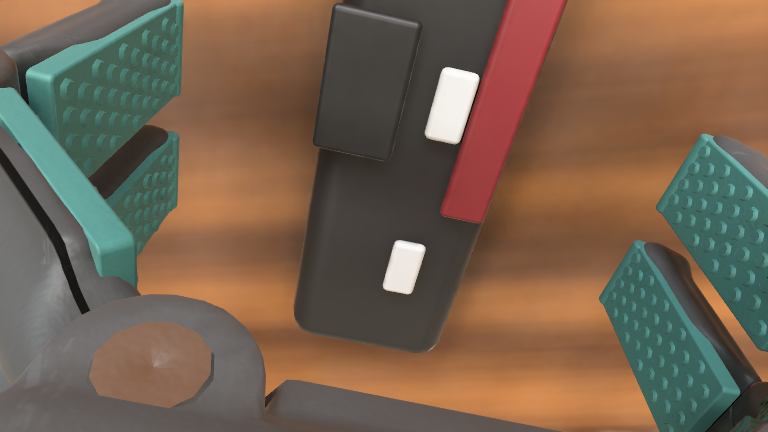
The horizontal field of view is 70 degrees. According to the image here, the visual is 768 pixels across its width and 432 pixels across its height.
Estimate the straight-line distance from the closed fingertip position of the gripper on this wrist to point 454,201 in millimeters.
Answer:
18

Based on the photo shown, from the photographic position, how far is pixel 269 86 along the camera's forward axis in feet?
0.502

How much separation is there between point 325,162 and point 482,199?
0.042 metres

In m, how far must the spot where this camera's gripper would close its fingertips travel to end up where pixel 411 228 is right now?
0.026

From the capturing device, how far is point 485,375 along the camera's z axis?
0.214 metres

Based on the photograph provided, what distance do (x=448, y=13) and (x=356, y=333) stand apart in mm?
101

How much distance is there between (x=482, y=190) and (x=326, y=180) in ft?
0.134

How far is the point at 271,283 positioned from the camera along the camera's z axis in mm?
193

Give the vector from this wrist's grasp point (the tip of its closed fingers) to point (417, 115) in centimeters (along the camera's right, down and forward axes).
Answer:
(-0.1, -1.4, 0.4)

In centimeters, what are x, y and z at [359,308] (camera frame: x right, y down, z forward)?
(-0.8, 2.8, 16.8)

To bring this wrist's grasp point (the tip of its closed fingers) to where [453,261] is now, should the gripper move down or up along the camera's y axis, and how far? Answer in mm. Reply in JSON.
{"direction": "down", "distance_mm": 24}

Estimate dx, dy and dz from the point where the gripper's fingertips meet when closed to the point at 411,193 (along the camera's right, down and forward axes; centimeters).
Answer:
(-0.2, 0.5, 1.6)

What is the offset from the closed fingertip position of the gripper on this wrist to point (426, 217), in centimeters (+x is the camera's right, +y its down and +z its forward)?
(0.3, 1.1, 2.0)

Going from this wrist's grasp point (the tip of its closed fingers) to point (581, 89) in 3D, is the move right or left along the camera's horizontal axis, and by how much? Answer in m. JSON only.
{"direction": "right", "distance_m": 0.045}

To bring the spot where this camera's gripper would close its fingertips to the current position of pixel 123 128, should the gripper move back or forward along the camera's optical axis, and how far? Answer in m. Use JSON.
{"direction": "back", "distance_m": 0.032}

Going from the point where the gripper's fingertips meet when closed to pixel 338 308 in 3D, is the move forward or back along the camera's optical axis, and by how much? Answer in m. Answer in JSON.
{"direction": "forward", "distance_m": 0.040}

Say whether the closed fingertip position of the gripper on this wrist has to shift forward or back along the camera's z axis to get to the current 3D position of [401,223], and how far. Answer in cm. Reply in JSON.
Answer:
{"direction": "forward", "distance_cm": 2.1}

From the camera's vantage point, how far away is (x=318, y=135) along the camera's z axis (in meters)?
0.133

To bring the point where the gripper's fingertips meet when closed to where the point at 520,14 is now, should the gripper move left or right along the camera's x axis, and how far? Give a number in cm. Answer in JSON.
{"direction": "right", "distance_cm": 2.0}

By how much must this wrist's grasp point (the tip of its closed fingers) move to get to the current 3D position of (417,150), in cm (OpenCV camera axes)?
(0.0, -0.6, 0.9)
